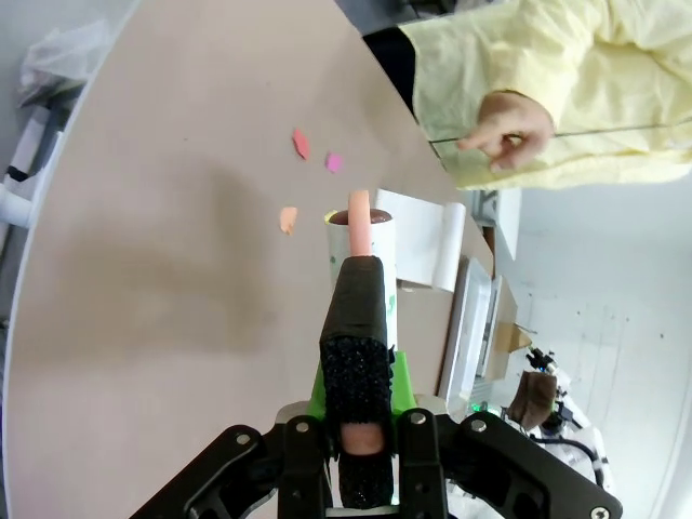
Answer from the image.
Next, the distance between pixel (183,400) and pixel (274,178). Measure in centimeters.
Just about 18.7 centimeters.
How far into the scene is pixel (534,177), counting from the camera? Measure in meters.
Estimated at 0.734 meters.
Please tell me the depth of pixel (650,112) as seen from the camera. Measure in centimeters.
Roughly 52.7 centimeters.
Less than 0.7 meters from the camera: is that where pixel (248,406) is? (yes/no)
yes
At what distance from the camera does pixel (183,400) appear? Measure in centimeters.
That's 25.1 centimeters.
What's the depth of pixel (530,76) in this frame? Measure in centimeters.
Depth: 42.9 centimeters.
